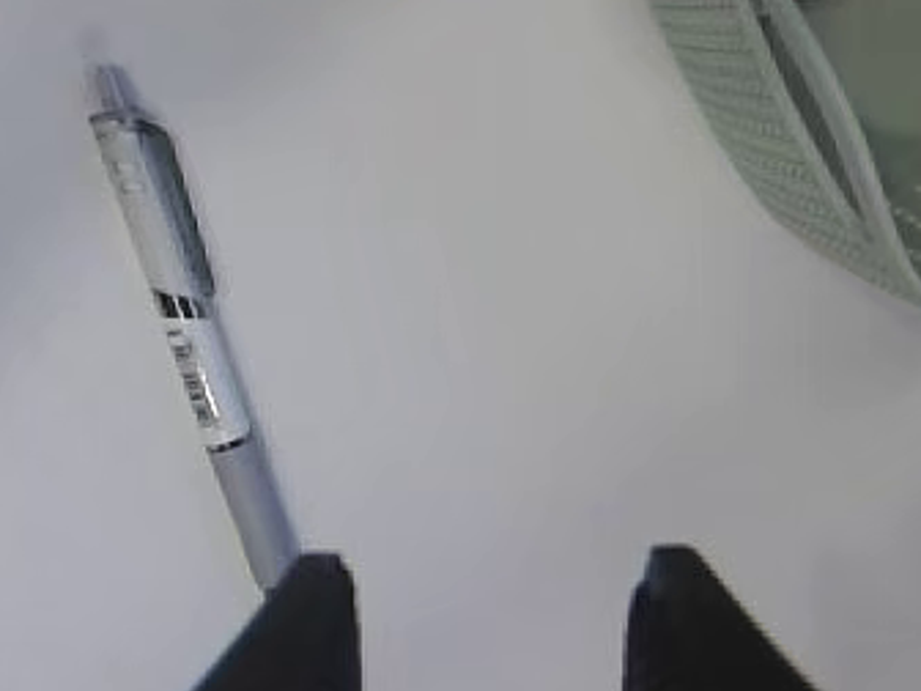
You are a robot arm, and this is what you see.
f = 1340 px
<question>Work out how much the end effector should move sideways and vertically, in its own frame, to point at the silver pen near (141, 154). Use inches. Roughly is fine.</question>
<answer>3 to the left and 1 down</answer>
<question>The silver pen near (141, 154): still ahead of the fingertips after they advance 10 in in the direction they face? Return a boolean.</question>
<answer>False</answer>
